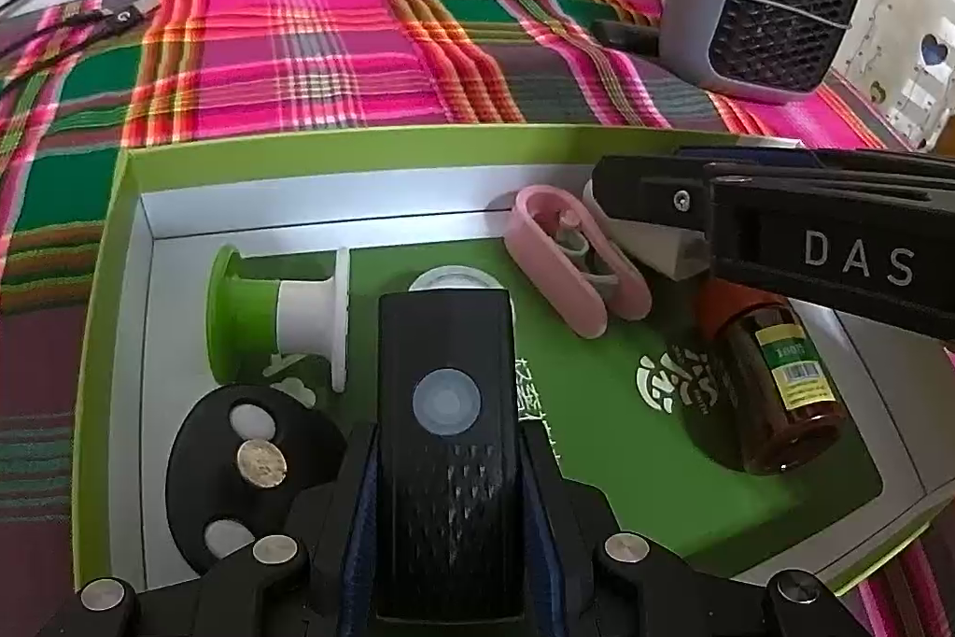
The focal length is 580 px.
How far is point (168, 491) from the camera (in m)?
0.094
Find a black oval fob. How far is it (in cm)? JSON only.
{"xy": [248, 478], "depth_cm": 9.8}
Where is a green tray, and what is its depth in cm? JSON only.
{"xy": [106, 309], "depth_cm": 11.2}
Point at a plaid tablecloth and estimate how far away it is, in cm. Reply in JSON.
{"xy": [304, 49], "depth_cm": 23.4}
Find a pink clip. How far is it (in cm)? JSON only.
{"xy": [556, 263], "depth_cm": 15.5}
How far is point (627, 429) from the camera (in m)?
0.143
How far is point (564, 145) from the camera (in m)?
0.169
